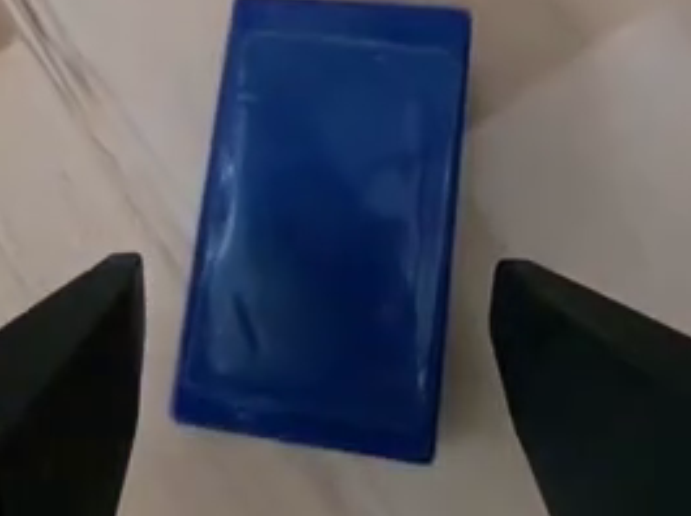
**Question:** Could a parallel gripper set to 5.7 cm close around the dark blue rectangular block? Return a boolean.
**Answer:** true

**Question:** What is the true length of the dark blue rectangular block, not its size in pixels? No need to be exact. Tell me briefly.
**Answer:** End to end, the dark blue rectangular block spans about 6 cm.

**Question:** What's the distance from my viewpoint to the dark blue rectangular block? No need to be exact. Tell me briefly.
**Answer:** The camera sees the dark blue rectangular block at a depth of 11 cm.

